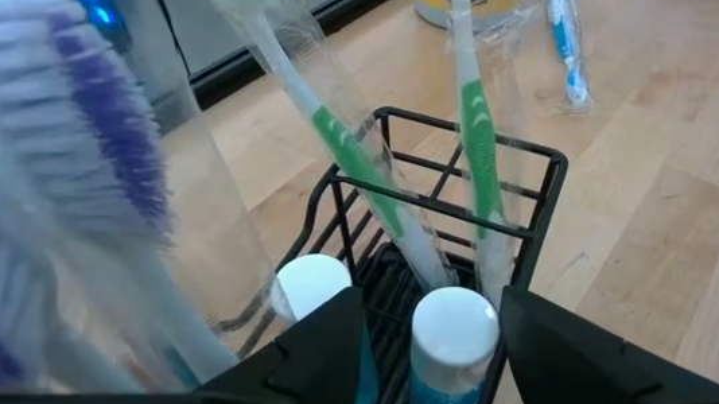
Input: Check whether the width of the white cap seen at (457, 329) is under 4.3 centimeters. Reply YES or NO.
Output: YES
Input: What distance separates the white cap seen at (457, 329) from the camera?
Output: 10.9 centimeters
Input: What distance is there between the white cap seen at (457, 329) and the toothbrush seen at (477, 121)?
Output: 6.9 centimeters
